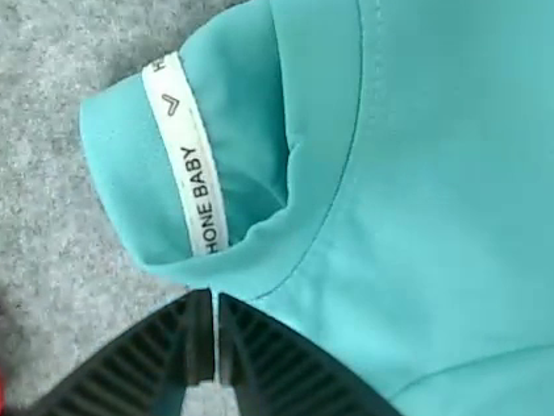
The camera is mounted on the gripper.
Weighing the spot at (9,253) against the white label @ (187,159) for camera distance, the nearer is the white label @ (187,159).
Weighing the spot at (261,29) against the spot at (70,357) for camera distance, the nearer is the spot at (261,29).
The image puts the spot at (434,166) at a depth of 15.7 cm.
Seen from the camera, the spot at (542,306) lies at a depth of 15.9 cm.
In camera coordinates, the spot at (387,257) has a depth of 16.1 cm.
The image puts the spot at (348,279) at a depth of 15.9 cm.
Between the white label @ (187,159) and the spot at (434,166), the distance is 6.4 cm.
